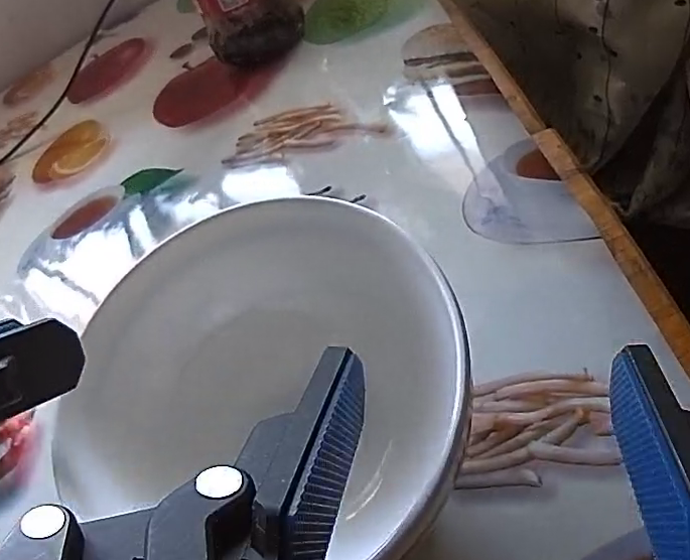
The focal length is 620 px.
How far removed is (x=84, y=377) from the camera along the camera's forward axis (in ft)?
0.540

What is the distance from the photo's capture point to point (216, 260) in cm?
17.7

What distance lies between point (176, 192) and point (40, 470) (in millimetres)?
162

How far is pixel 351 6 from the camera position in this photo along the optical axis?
1.270 feet

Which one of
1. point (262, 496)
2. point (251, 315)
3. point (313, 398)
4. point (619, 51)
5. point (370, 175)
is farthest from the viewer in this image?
point (619, 51)

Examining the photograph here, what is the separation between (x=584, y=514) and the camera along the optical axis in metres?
0.159

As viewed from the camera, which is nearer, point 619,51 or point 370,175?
point 370,175

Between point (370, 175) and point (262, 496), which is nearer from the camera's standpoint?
point (262, 496)

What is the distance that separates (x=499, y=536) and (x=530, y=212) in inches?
4.79

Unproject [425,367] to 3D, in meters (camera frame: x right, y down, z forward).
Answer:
(0.017, 0.019, 0.135)

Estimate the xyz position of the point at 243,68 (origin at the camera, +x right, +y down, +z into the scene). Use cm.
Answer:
(-7.1, -13.5, 38.8)

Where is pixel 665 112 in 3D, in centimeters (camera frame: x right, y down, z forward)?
(22.7, -11.8, 38.7)

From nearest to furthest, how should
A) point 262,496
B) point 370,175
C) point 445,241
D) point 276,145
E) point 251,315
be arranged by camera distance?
point 262,496, point 251,315, point 445,241, point 370,175, point 276,145

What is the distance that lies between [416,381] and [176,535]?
0.239 feet

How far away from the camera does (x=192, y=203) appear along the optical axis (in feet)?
1.035

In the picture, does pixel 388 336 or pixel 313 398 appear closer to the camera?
pixel 313 398

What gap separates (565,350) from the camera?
7.46 inches

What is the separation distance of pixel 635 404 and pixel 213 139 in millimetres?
299

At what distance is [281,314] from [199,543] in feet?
0.324

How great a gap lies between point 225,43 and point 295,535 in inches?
13.82

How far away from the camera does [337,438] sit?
10.5cm

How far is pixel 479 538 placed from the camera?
0.553 feet

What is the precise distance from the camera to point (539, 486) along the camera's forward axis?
16.9cm
